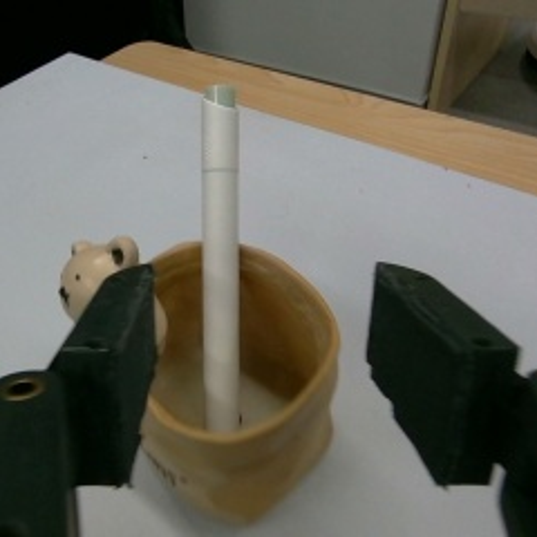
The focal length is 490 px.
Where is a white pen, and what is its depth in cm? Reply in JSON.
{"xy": [220, 258], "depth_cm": 16.2}
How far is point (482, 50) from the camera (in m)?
1.53
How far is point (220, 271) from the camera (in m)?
0.16
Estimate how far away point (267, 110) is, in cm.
42.5
